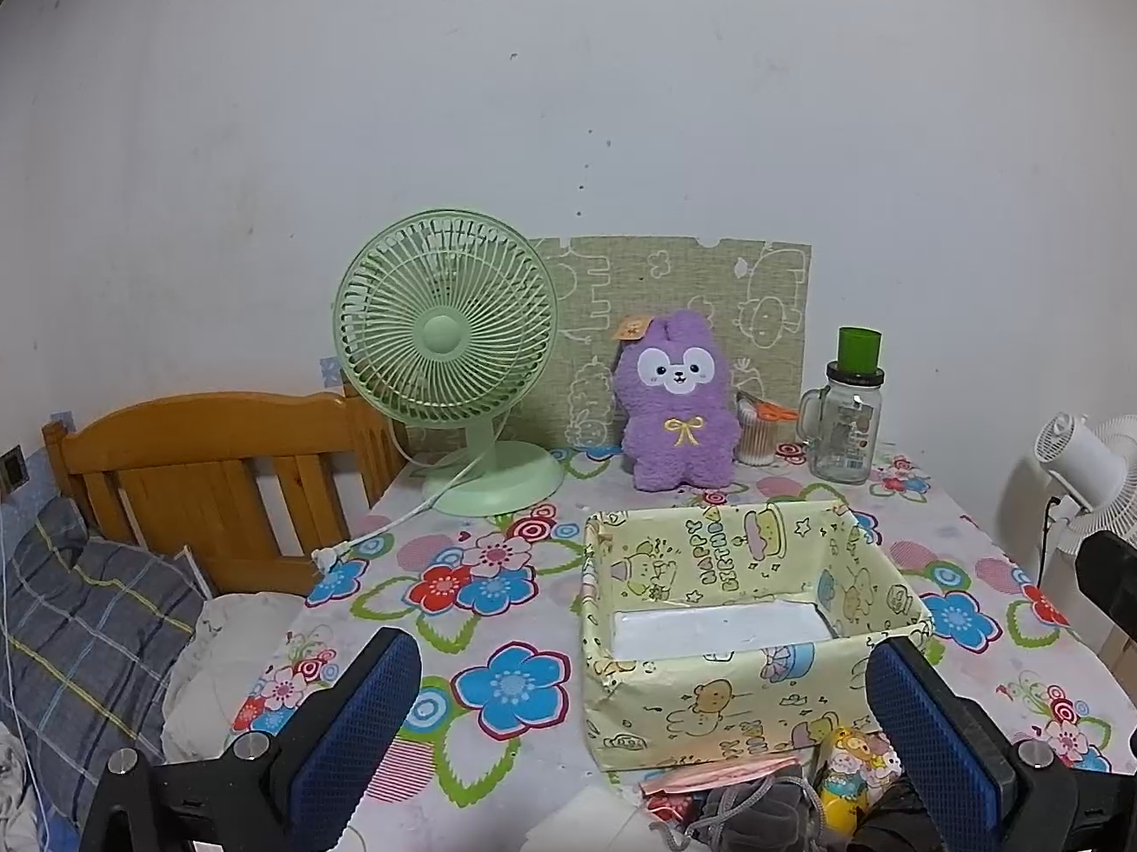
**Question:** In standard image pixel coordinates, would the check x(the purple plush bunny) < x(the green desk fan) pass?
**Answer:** No.

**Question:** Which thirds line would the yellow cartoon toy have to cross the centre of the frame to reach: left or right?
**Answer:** Left.

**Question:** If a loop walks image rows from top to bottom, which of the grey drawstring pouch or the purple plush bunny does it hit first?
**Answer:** The purple plush bunny.

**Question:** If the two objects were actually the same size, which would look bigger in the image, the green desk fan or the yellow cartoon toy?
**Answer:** The yellow cartoon toy.

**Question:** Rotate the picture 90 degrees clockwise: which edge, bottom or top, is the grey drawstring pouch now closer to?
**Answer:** Bottom.

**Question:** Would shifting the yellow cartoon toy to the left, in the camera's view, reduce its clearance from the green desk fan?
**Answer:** Yes.

